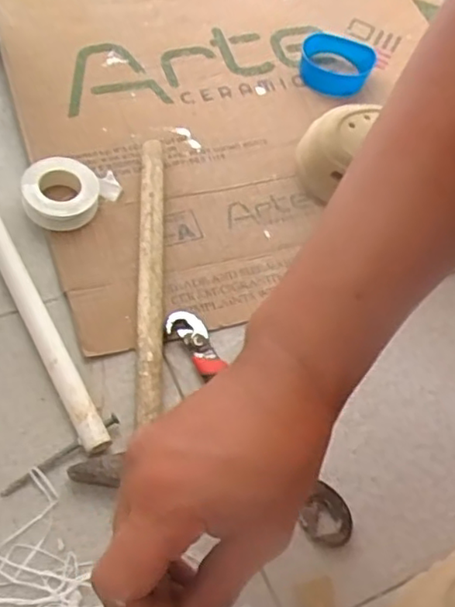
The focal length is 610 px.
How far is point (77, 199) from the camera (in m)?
0.529
